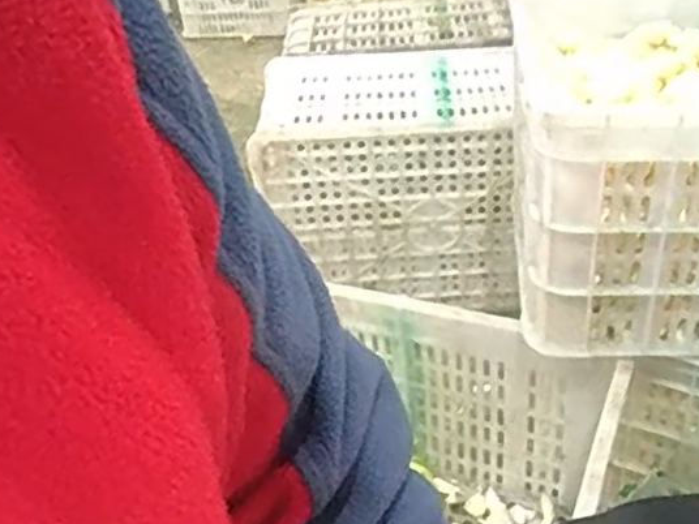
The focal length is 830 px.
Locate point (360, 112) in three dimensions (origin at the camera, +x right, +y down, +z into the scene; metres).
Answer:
(0.019, -0.232, 1.290)

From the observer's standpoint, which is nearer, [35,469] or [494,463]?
[35,469]

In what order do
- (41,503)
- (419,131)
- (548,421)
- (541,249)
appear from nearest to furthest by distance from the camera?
(41,503) < (541,249) < (548,421) < (419,131)

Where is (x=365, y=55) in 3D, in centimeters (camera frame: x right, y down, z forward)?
(3.2, -37.1, 148.8)

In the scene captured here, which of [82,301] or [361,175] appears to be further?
[361,175]

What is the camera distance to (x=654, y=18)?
971 millimetres

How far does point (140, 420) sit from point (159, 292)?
0.093ft

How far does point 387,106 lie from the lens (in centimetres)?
130.3

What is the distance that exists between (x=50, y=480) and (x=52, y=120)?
7.3cm

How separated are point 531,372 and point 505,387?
0.163 ft

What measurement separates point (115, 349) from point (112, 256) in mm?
20

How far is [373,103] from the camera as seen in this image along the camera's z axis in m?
1.31

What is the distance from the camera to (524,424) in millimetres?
973

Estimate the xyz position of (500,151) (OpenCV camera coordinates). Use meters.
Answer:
(0.223, -0.163, 1.203)

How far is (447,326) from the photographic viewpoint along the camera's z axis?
948mm

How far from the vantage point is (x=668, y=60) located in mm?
898

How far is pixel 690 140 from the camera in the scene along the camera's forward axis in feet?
2.23

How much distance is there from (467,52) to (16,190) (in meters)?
1.34

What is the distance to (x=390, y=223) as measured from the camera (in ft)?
4.25

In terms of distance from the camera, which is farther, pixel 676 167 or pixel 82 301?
pixel 676 167

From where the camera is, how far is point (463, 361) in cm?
96.5

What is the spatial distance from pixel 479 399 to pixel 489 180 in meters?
0.39

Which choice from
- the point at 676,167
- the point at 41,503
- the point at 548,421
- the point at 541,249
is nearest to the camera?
the point at 41,503
